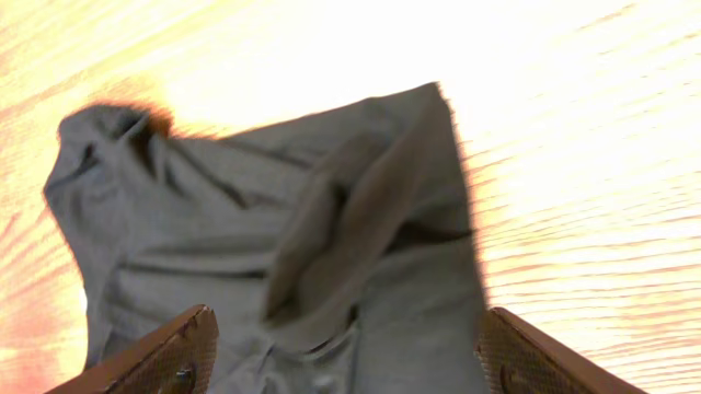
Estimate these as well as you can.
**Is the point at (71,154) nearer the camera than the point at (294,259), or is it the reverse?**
The point at (294,259) is closest.

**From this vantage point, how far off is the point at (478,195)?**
Estimated at 8.8 inches.

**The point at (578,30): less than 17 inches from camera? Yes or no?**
Yes

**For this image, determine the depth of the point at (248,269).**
The depth is 10.5 inches.

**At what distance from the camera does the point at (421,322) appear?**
The point at (421,322) sits about 9.5 inches away.

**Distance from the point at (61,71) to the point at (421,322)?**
13.8 inches

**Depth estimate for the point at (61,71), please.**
It's 11.6 inches away.

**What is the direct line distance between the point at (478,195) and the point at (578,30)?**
Best guess: 4.2 inches.

